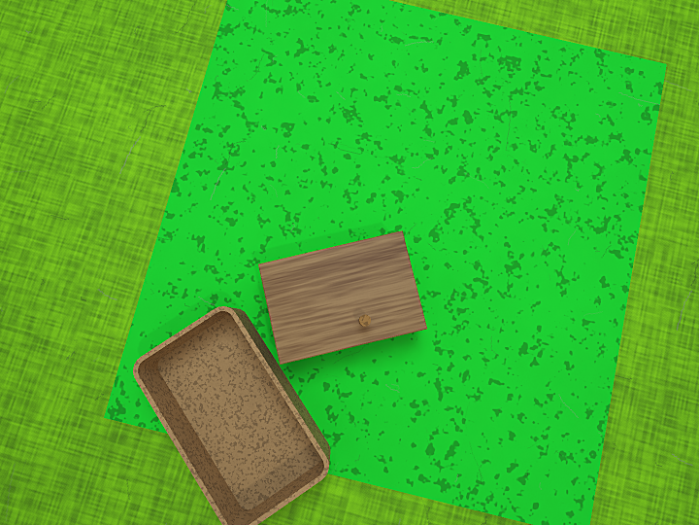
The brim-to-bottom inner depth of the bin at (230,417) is 29 millimetres.
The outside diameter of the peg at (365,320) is 6 millimetres.
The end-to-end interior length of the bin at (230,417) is 104 millimetres.
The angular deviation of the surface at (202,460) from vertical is 0 degrees.
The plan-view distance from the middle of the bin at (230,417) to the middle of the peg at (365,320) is 89 millimetres.
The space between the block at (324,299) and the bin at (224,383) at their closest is 5 millimetres.
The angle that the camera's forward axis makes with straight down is 7 degrees.
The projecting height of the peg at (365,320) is 11 millimetres.
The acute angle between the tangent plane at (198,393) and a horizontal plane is 0 degrees.
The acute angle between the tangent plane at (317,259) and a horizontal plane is 0 degrees.
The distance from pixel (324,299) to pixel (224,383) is 84 millimetres.
